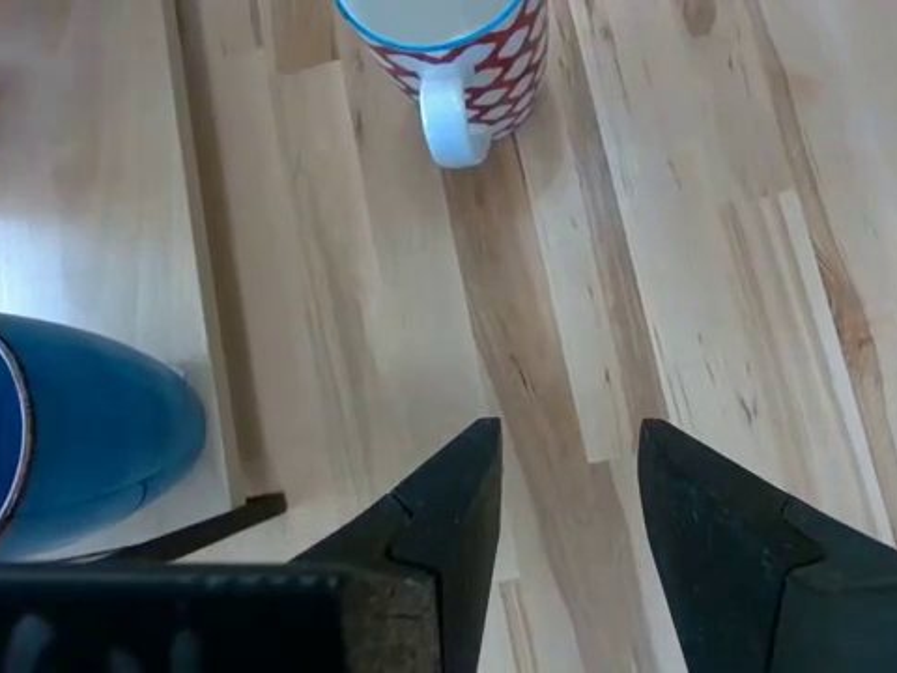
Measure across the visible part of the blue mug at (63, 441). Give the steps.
Real size ≈ 7.4 cm
Endpoints: (63, 328), (63, 543)
Size in pixels = 543 - 328 = 215 px
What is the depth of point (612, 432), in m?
0.30
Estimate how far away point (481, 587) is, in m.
0.08
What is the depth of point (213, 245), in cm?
33.7
